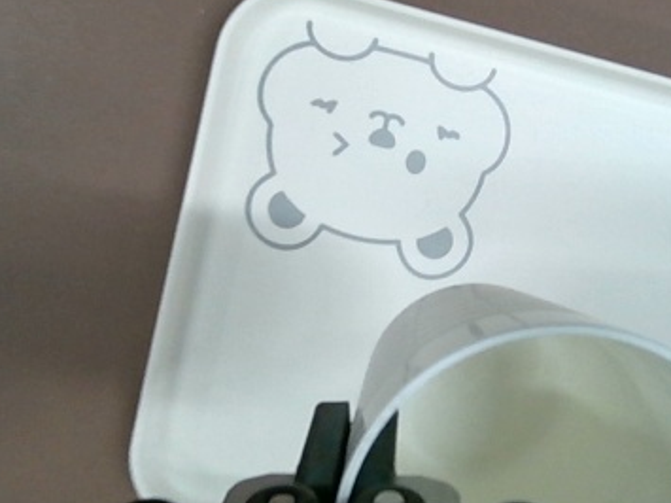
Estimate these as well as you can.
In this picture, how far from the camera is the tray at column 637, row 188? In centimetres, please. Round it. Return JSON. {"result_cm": 30}
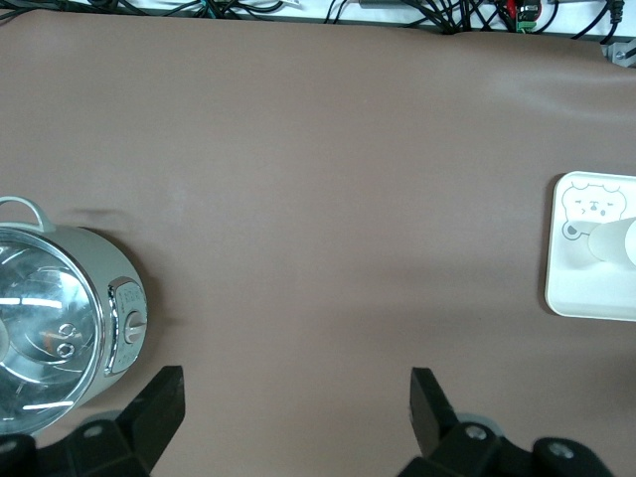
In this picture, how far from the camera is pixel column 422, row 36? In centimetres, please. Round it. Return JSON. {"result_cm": 58}
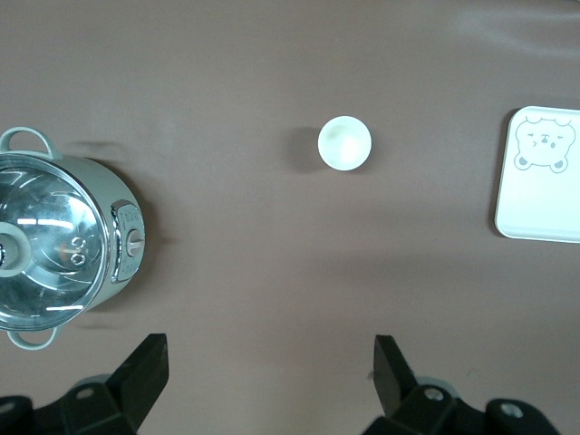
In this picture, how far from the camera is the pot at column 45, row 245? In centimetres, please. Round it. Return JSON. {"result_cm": 55}
